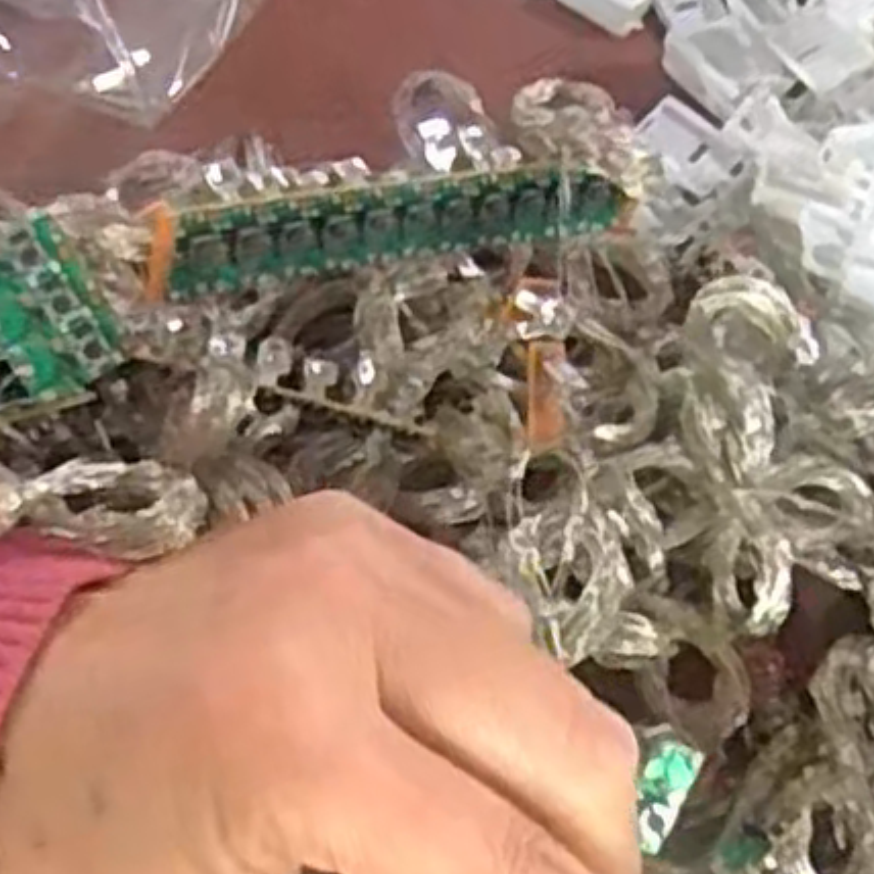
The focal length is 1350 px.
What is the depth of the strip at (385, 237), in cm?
29.1
